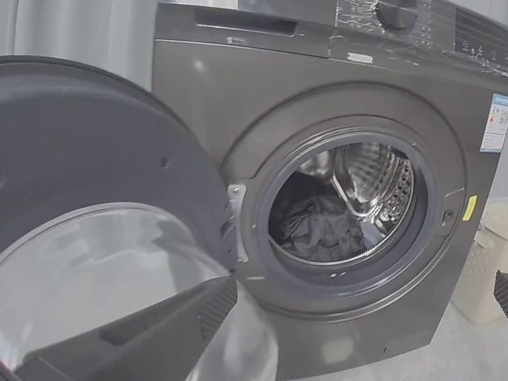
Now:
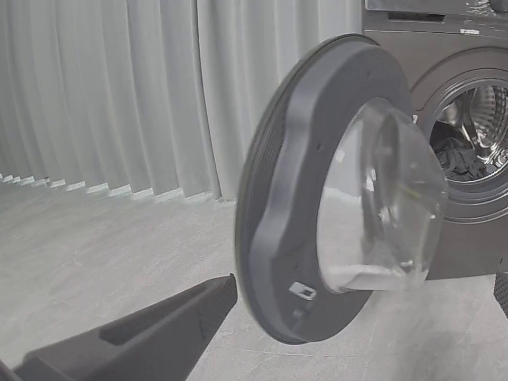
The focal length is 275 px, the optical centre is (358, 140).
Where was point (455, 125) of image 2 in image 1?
[325, 176]
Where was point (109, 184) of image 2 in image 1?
out of view
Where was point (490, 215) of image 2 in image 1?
[366, 307]
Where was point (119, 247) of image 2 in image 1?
out of view
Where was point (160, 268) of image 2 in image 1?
out of view
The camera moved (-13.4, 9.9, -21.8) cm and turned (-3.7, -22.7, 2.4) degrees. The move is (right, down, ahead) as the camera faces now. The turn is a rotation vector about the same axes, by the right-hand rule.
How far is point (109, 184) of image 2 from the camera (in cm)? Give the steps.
Match in image 1: out of view, so can't triangulate
Depth by eye ≈ 119.2 cm
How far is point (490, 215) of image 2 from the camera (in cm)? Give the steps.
Match in image 1: (366, 307)
Lens distortion: too large to triangulate
Depth by eye ≈ 70.2 cm
